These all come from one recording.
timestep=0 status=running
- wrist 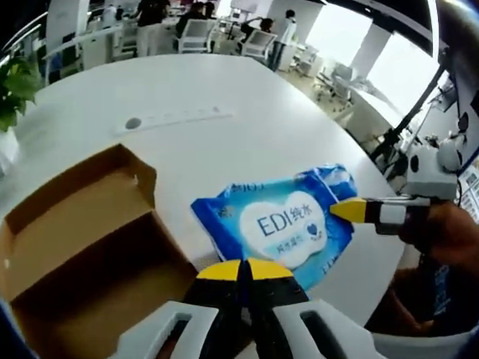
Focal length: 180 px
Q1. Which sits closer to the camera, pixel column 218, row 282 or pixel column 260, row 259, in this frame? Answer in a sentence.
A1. Between pixel column 218, row 282 and pixel column 260, row 259, the one closer to the camera is pixel column 218, row 282.

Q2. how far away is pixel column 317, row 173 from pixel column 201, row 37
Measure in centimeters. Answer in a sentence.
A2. Taking depth into account, pixel column 201, row 37 and pixel column 317, row 173 are 260.5 centimetres apart.

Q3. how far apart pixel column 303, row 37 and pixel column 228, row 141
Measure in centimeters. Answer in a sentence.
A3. Measured in 3D, the distance from pixel column 303, row 37 to pixel column 228, row 141 is 543.1 centimetres.

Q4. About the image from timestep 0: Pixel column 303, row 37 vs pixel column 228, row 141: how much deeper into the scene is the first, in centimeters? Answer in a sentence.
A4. The front-to-back separation from pixel column 228, row 141 back to pixel column 303, row 37 is 321.2 centimetres.

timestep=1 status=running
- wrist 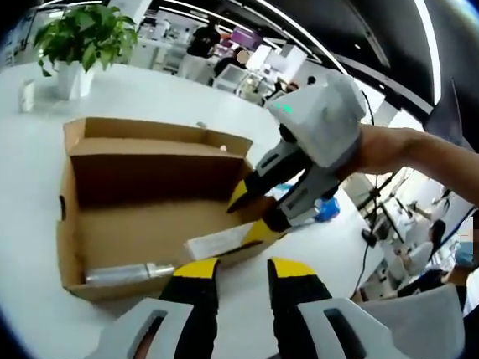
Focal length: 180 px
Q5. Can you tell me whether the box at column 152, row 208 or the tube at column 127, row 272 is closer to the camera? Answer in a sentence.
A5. Of the box at column 152, row 208 and the tube at column 127, row 272, the one in front from the camera's view is the tube.

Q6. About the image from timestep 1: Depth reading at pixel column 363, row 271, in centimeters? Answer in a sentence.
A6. From where the picture was taken, pixel column 363, row 271 is about 37.4 centimetres away.

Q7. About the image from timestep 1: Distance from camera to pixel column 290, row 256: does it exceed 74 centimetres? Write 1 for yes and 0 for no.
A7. 0

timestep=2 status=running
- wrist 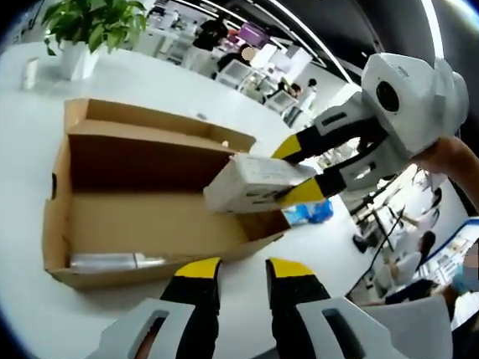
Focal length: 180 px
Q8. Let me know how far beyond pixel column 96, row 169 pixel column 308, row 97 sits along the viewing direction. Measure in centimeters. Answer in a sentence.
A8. Along the optical axis, pixel column 308, row 97 lies beyond pixel column 96, row 169 by 296.1 centimetres.

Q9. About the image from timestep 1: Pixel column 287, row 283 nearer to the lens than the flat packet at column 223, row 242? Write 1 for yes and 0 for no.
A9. 1

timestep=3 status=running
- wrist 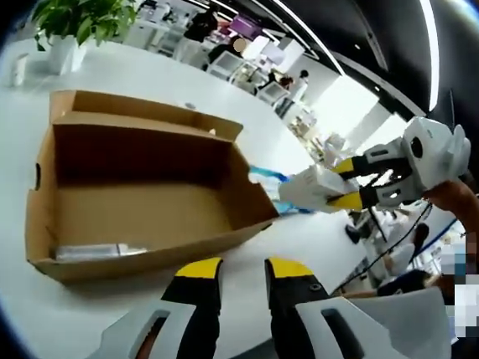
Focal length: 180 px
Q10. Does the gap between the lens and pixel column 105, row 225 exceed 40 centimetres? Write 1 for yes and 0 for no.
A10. 0

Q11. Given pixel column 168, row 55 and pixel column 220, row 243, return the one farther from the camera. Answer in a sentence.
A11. Of pixel column 168, row 55 and pixel column 220, row 243, the one with the larger depth is pixel column 168, row 55.

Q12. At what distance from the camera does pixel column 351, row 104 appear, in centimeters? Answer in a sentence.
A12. Measured from the camera, pixel column 351, row 104 is 411.9 centimetres away.

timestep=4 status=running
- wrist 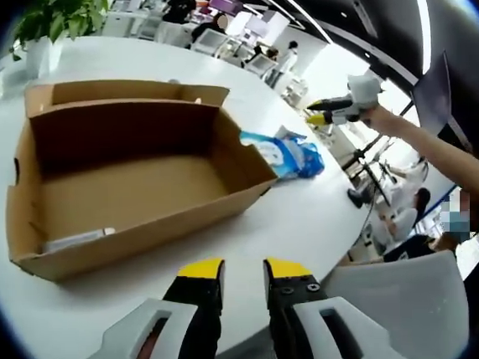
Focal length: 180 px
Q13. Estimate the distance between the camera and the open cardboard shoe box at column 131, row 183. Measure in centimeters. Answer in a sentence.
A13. Along the camera's viewing axis, the open cardboard shoe box at column 131, row 183 is 20.3 centimetres out.

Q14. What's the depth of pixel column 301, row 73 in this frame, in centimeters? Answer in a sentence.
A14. Relative to the camera, pixel column 301, row 73 sits at a depth of 444.8 centimetres.

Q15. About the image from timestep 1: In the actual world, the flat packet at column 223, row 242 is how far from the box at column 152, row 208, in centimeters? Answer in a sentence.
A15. The flat packet at column 223, row 242 and the box at column 152, row 208 are 13.4 centimetres apart.

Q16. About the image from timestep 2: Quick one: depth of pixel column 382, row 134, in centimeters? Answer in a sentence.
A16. The camera is separated from pixel column 382, row 134 by 11.8 centimetres.

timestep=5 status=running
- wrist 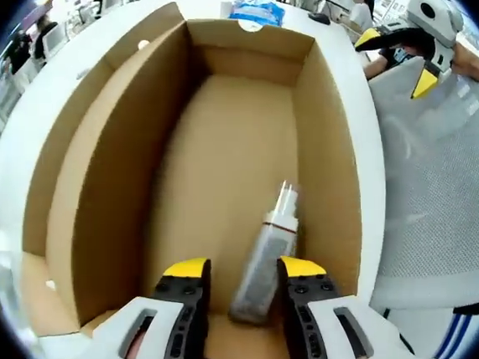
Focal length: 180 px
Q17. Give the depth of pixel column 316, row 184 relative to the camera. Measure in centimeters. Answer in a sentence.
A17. From the lens, pixel column 316, row 184 is about 13.6 centimetres away.

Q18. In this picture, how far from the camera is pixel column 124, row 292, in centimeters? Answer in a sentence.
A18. The z-distance from the camera to pixel column 124, row 292 is 10.1 centimetres.

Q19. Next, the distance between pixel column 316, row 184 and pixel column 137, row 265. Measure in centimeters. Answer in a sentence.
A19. A string stretched from pixel column 316, row 184 to pixel column 137, row 265 would measure 17.2 centimetres.

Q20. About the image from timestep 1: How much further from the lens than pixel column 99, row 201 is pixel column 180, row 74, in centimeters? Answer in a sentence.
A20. Taking pixel column 99, row 201 as the reference, pixel column 180, row 74 is farther away by 216.5 centimetres.

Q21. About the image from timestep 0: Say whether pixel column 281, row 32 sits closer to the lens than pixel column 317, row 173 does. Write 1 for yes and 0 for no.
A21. 0

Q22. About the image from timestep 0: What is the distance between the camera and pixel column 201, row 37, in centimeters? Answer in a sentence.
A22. The estimated depth of pixel column 201, row 37 from the camera is 184.4 centimetres.

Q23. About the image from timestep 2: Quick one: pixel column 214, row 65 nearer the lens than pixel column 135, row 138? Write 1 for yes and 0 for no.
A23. 0

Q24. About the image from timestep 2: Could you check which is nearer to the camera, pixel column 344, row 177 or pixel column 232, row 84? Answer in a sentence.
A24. Between pixel column 344, row 177 and pixel column 232, row 84, the one more in the foreground is pixel column 344, row 177.

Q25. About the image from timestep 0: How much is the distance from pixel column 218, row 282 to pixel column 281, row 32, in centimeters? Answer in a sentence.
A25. The distance separating pixel column 218, row 282 and pixel column 281, row 32 is roughly 354.8 centimetres.

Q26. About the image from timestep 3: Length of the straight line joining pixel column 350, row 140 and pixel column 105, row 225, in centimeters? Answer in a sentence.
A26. The straight-line distance between pixel column 350, row 140 and pixel column 105, row 225 is 523.6 centimetres.

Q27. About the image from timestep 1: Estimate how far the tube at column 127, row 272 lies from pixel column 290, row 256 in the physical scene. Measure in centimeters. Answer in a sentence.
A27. The actual distance between pixel column 290, row 256 and the tube at column 127, row 272 is close to 28.9 centimetres.

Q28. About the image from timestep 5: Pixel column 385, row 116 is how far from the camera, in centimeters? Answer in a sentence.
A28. Seen from the camera, pixel column 385, row 116 lies at a depth of 23.9 centimetres.

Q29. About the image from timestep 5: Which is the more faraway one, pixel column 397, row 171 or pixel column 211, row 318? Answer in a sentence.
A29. Of pixel column 397, row 171 and pixel column 211, row 318, the one with the larger depth is pixel column 397, row 171.

